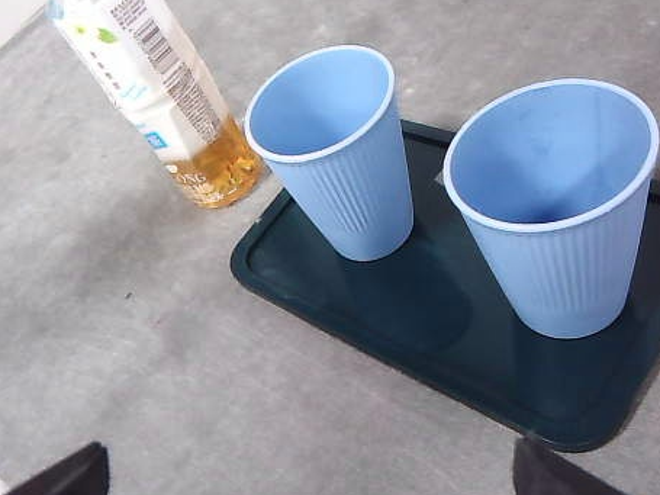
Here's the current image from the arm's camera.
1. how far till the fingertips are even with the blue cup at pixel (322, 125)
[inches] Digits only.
11.6
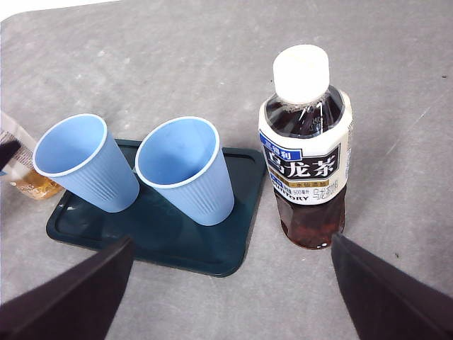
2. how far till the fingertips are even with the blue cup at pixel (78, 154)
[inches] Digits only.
10.1
